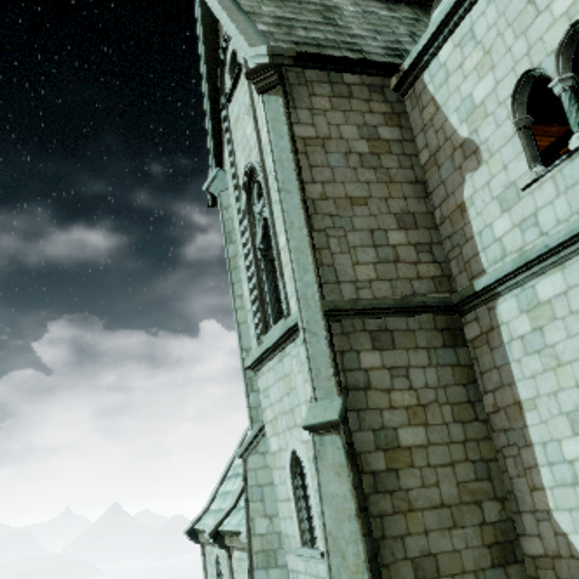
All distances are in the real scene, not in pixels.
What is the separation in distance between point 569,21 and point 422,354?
5705 millimetres

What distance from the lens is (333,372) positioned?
9597 millimetres

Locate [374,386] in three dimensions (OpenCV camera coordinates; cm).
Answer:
(149, 175, 992)

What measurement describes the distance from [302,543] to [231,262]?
6.96 meters

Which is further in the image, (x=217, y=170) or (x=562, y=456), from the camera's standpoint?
(x=217, y=170)

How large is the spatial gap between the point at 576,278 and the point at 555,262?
434mm

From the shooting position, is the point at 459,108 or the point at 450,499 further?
the point at 459,108

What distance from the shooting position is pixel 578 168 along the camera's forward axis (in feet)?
28.8

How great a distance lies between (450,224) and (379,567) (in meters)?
6.60

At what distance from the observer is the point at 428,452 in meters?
9.79

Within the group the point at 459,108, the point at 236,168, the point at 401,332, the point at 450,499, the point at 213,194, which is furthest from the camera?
the point at 213,194

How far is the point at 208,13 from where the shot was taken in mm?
15174

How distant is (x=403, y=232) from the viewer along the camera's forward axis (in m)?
11.5

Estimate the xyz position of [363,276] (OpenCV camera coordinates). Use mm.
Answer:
(1382, -211, 10715)

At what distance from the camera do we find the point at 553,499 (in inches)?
358

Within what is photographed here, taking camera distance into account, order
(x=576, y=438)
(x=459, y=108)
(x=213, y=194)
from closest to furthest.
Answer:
(x=576, y=438), (x=459, y=108), (x=213, y=194)

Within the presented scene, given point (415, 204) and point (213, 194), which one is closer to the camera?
point (415, 204)

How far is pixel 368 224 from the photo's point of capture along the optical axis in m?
11.3

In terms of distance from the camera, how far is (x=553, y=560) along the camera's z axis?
907cm

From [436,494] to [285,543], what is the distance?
3.98 meters

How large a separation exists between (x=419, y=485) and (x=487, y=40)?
313 inches

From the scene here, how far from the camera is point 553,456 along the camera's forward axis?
910 cm

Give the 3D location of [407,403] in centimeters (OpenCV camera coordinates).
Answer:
(210, 208, 1002)
